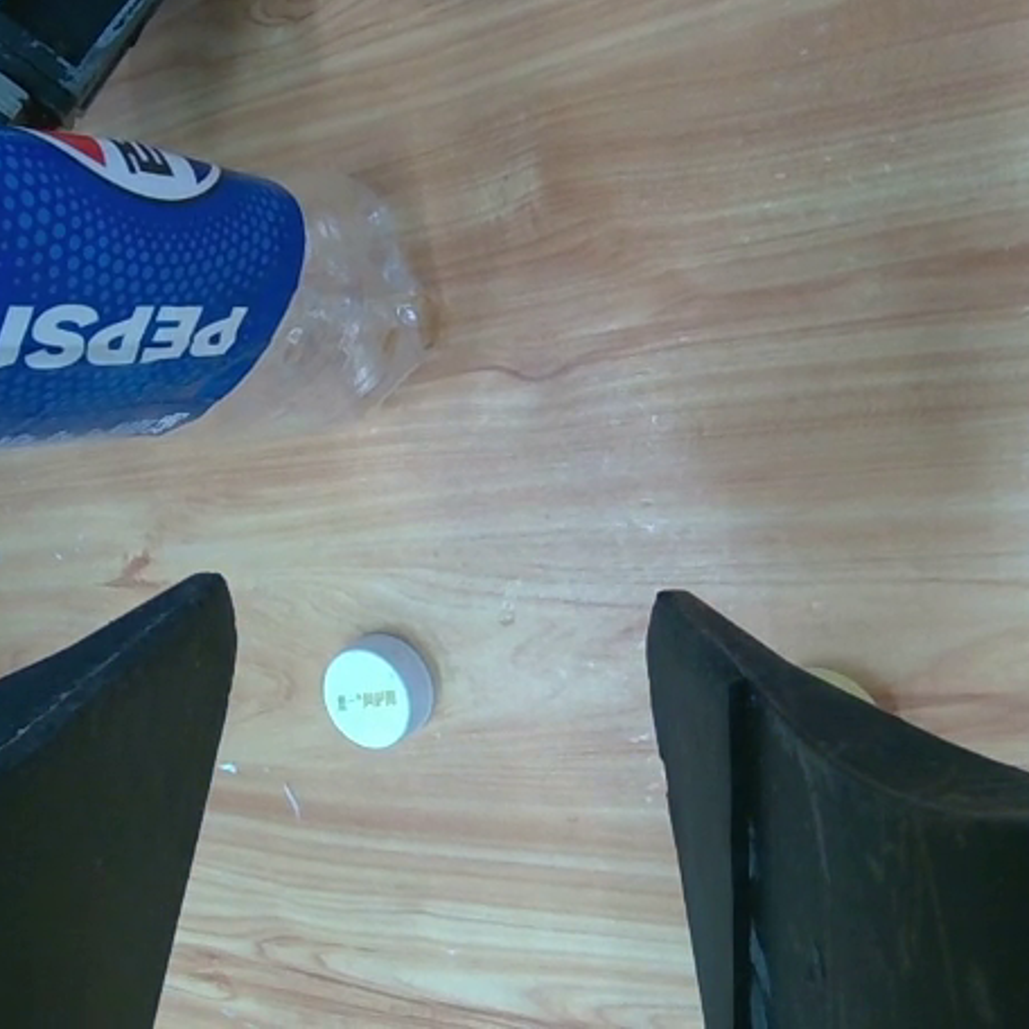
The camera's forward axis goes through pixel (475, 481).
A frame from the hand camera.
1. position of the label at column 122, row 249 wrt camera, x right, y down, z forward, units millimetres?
(-56, -37, 155)
